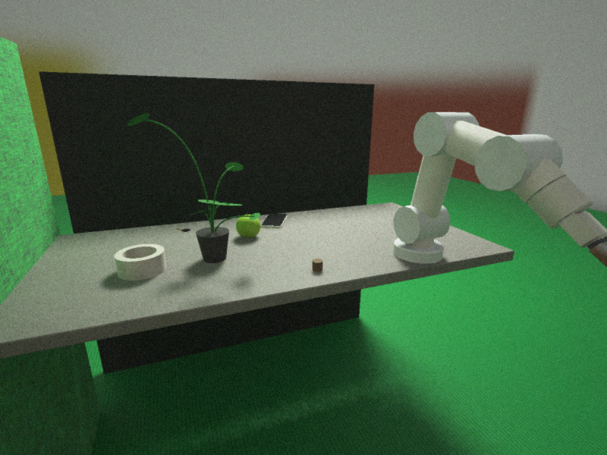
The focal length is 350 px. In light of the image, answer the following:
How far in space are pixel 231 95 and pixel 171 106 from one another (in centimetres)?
23.2

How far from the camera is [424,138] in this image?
803mm

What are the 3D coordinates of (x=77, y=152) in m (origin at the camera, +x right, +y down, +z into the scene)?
(-0.802, -0.264, 1.230)

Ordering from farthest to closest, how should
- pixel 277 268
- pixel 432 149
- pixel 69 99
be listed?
pixel 69 99, pixel 277 268, pixel 432 149

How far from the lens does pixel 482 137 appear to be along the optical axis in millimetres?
682

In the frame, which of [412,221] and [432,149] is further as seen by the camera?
[412,221]

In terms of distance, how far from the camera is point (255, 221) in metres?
1.05

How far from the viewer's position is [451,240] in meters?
1.06

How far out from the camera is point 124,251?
839mm

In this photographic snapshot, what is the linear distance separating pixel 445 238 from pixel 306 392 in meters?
0.84

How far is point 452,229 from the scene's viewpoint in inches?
45.80

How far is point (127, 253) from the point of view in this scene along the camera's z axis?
84.7 centimetres

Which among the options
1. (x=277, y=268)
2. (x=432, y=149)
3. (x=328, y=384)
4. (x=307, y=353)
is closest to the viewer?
(x=432, y=149)

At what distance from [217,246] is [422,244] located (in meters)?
0.53

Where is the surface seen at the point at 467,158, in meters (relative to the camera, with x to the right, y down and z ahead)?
(0.338, -0.142, 0.719)

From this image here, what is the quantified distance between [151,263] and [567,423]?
5.069 ft

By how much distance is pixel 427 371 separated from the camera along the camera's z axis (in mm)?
1536

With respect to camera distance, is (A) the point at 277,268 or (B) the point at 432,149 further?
(A) the point at 277,268

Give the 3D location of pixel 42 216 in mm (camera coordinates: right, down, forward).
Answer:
(-728, -31, 971)

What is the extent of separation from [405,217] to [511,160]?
32.3 centimetres

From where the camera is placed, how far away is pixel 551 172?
585mm

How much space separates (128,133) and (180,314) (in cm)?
87.8

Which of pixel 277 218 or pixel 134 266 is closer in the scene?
pixel 134 266
